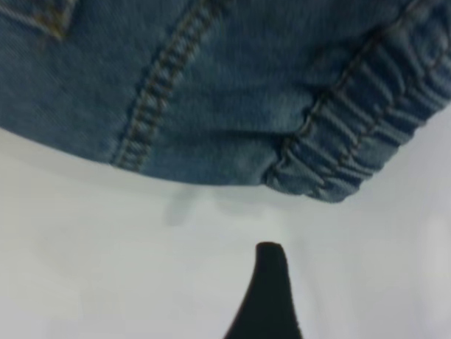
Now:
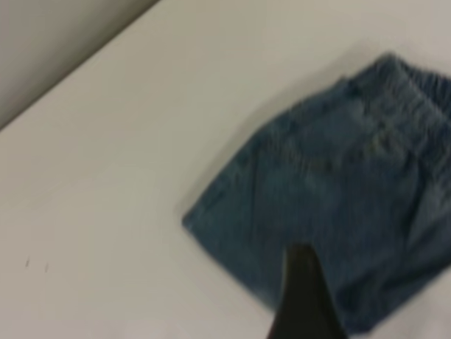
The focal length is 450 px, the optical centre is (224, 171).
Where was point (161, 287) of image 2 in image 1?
out of view
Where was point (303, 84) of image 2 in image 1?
out of view
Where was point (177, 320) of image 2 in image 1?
[10, 304]
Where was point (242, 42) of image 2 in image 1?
out of view
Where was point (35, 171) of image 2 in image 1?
out of view
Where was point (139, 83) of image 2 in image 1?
out of view
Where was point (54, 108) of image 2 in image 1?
out of view
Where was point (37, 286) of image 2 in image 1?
out of view
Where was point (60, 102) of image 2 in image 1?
out of view
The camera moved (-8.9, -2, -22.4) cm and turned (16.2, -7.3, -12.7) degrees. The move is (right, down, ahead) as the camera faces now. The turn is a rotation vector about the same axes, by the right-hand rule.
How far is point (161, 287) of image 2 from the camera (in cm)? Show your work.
Match in image 1: out of view, so can't triangulate
Depth ≈ 54.3 cm
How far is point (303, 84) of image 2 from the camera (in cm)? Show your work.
Match in image 1: out of view, so can't triangulate
Depth ≈ 55.8 cm
